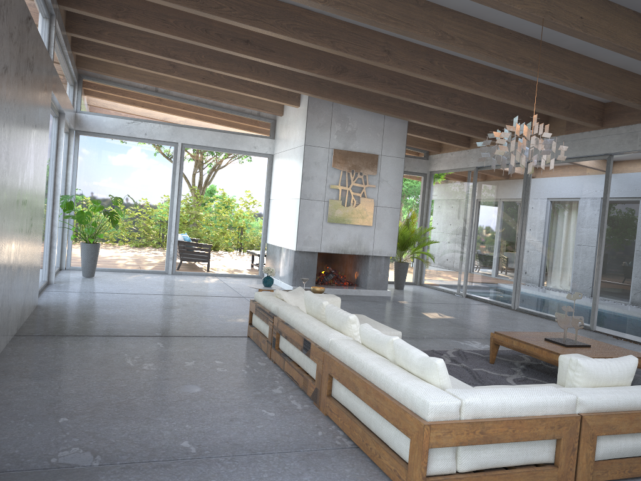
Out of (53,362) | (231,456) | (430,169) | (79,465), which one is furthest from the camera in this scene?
(430,169)

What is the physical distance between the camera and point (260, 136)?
38.8 ft

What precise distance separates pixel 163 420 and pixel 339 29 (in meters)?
5.25

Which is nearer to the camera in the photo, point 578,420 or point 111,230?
point 578,420

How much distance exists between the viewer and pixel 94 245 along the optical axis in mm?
9751

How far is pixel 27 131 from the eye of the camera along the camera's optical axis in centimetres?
533

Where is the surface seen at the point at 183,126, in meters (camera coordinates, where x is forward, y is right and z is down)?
(11.27, -2.78, -2.32)

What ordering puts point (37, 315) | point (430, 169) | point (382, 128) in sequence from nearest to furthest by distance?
point (37, 315)
point (382, 128)
point (430, 169)

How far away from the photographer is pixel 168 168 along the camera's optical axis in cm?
1126

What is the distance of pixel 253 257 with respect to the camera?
39.3ft

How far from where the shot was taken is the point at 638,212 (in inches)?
504

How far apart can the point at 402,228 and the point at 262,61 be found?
6.37m

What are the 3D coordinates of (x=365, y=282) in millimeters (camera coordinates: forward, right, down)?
(10785, 882, 821)

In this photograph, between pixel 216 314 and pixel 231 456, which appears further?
pixel 216 314

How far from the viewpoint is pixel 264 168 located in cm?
1195

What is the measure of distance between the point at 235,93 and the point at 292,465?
322 inches

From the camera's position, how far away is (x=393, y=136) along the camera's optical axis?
10572 millimetres

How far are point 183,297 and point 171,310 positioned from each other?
1237 mm

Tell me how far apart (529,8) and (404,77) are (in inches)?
141

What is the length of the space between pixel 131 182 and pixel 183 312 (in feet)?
15.5

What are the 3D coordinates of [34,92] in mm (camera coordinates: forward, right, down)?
(5572, -2868, -1486)

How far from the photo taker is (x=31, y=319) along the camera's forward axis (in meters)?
6.11

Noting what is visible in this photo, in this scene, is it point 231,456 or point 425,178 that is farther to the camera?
point 425,178
